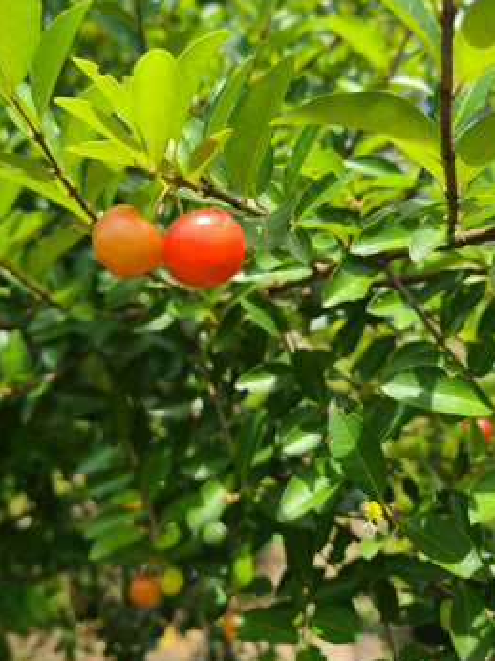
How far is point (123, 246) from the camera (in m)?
0.215
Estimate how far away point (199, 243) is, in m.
0.208
